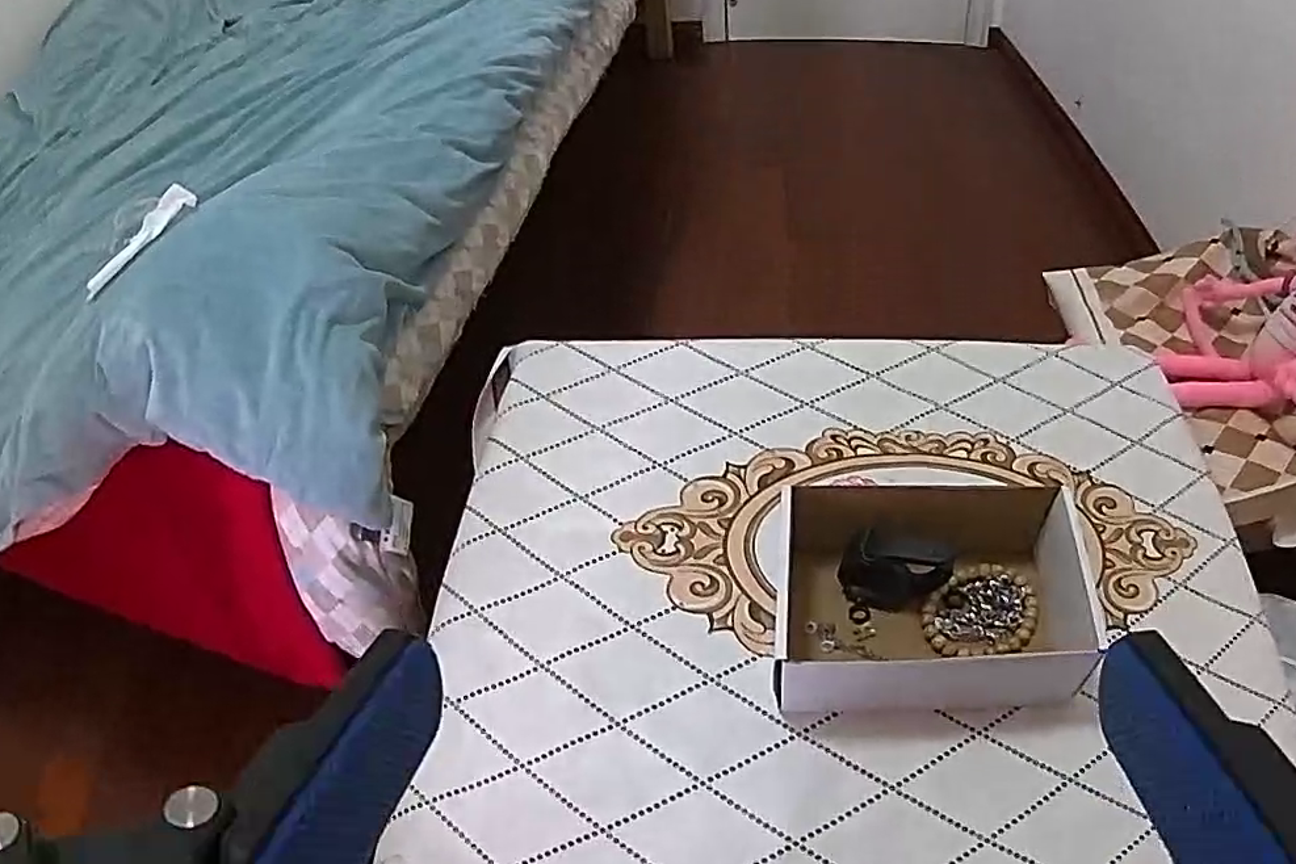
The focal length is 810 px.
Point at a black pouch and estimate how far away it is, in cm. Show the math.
Position in the image: (894, 563)
Endpoints: (840, 564), (949, 578)
Apparent span = √((949 - 840)² + (578 - 564)²) = 110 px
Physical span ≈ 6.8 cm
Depth = focal length · physical span / apparent span = 810 · 6.8 / 110 = 50.1 cm
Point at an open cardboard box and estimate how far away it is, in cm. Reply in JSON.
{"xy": [940, 682], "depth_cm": 41.5}
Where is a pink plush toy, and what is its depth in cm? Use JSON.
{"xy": [1273, 331], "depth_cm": 90.2}
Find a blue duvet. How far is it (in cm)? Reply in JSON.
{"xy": [196, 219], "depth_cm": 53.2}
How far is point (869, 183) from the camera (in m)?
1.77
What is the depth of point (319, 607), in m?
0.61
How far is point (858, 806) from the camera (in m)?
0.41
